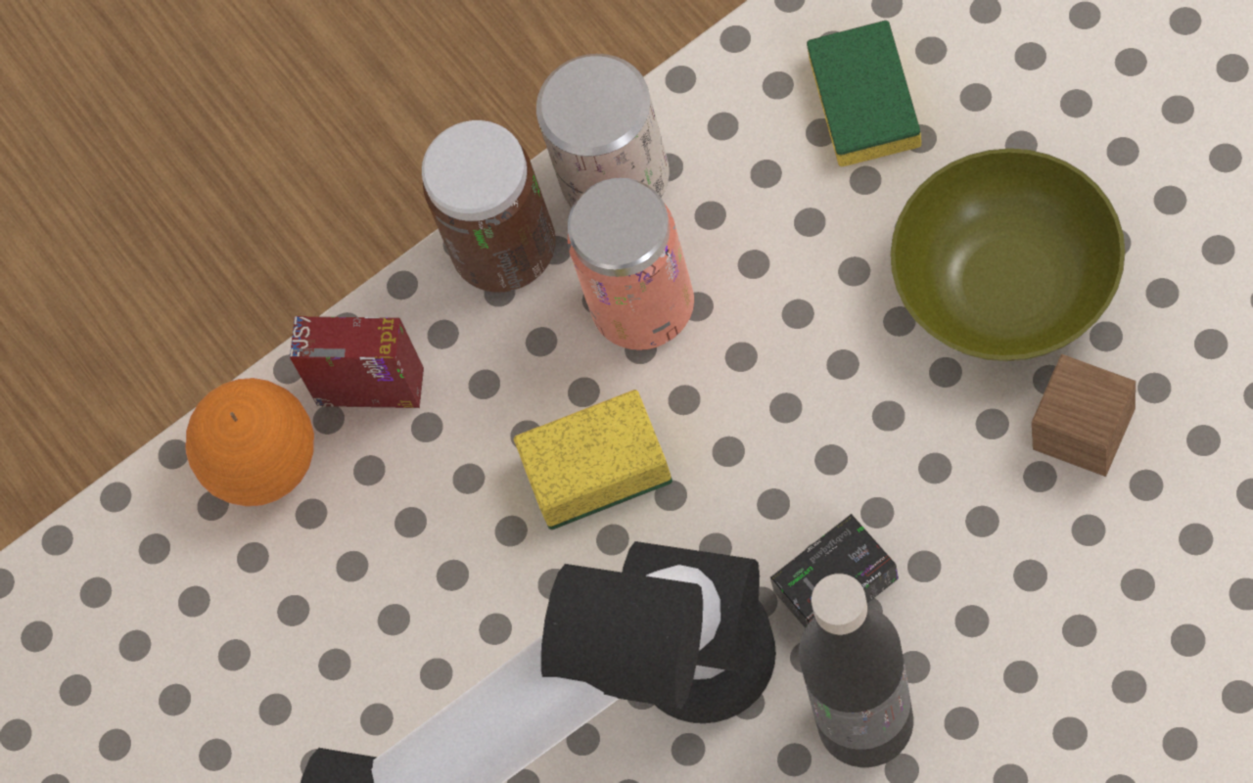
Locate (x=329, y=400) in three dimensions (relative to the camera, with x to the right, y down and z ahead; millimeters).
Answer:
(-196, 6, 2156)

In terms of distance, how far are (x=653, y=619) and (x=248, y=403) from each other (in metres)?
0.44

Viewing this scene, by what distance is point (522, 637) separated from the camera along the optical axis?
6.841 feet

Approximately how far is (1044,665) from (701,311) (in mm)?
330

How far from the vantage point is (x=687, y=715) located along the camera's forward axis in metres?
2.03

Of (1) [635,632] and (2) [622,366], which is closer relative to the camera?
(1) [635,632]

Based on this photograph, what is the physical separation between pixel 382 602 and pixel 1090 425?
1.528ft

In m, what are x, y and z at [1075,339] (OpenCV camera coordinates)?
(0.283, -0.033, 2.064)

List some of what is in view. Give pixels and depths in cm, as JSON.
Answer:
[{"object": "can", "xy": [600, 125], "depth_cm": 209.6}, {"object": "bottle", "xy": [855, 675], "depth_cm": 187.9}]

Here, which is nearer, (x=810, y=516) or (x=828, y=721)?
(x=828, y=721)

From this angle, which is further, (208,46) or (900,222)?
(208,46)

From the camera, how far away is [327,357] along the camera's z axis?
208.8cm

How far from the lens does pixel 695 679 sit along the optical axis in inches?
79.62

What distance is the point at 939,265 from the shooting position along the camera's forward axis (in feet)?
7.01

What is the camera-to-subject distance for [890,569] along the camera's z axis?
6.696ft

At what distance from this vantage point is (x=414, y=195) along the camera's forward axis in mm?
3233

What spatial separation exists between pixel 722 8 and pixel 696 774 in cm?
138.2

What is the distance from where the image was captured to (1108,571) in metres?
2.05
